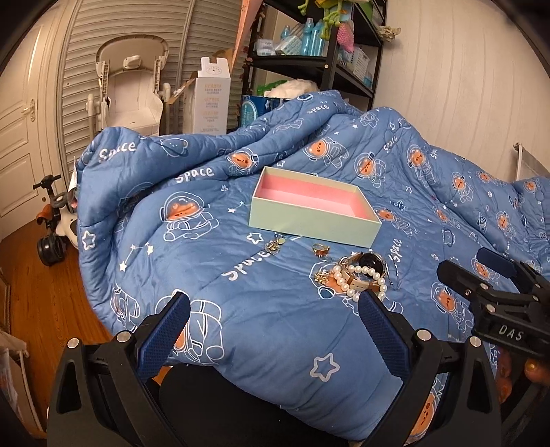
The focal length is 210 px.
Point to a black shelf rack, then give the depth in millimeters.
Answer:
(327, 62), 634 millimeters

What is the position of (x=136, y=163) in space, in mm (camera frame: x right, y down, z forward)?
(-215, -105, 265)

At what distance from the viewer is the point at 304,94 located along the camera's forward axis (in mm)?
578

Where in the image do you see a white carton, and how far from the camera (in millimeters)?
(210, 100), 551 millimeters

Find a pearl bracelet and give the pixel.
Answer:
(347,279)

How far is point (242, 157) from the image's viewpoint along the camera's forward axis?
439 mm

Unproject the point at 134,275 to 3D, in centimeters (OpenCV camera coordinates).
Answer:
(-18.1, 5.7, 22.4)

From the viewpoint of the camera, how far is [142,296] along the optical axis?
0.21m

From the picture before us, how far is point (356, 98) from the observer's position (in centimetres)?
124.8

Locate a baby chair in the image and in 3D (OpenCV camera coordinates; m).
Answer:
[131,93], at (-0.887, -0.852, 0.861)

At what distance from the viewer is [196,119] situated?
0.57 meters

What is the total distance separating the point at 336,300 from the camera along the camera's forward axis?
8.55 inches

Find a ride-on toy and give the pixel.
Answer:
(55, 224)

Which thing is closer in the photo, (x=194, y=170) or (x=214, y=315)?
(x=214, y=315)

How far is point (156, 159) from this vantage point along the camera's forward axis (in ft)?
0.94

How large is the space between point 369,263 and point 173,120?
56.97 inches

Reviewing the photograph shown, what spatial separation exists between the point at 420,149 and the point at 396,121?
0.11m

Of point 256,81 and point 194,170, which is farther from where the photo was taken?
point 256,81

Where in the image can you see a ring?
[320,249]

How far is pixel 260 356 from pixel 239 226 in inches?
7.28

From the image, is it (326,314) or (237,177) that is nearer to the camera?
(326,314)

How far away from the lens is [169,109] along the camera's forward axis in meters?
1.04

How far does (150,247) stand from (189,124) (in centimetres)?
55.9
